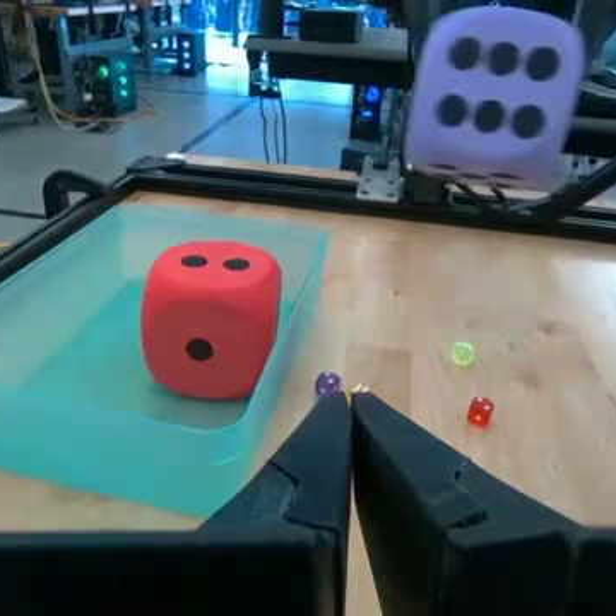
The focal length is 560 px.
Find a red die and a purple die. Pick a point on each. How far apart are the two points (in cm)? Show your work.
Red die: pixel (213, 281), depth ≈ 32.2 cm
Purple die: pixel (327, 377), depth ≈ 37.5 cm
Difference in the image plane ≈ 9.3 cm
Depth difference = 37.5 − 32.2 = 5.3 cm
Total distance = √(difference in the image plane² + depth difference²) = √(9.3² + 5.3²) = 10.7 cm
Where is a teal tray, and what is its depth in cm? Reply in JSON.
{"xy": [45, 402], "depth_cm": 26.7}
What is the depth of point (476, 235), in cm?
63.3
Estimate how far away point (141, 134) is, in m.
4.29
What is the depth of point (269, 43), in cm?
105.7
